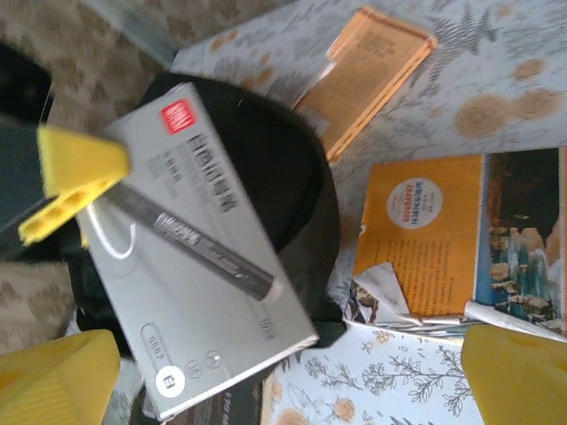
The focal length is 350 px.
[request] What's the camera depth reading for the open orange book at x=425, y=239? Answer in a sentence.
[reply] The camera sees the open orange book at x=425, y=239 at a depth of 297 mm.
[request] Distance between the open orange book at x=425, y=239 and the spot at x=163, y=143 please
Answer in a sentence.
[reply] The actual distance between the open orange book at x=425, y=239 and the spot at x=163, y=143 is close to 226 mm.
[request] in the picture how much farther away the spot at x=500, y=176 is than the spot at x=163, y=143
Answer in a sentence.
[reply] Measured from the camera, the spot at x=500, y=176 sits behind the spot at x=163, y=143 by 103 mm.
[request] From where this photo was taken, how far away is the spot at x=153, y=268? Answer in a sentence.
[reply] The z-distance from the camera to the spot at x=153, y=268 is 169 mm.
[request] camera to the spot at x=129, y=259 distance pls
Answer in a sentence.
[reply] The camera is separated from the spot at x=129, y=259 by 171 mm.
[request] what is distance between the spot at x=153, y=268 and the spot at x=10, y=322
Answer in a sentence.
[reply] The distance from the spot at x=153, y=268 to the spot at x=10, y=322 is 636 mm.
